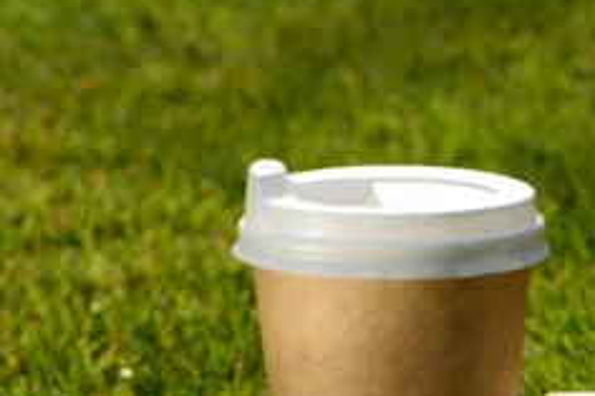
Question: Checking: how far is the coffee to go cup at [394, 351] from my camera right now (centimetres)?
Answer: 76.2 cm.

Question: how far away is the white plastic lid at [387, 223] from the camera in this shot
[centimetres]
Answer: 74.3 cm.

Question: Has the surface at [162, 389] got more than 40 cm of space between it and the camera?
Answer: Yes.

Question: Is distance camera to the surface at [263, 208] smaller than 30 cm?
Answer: No.

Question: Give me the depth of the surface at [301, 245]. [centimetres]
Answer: 74.8 cm.

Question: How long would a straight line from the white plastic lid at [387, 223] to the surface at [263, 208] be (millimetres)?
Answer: 38 mm.

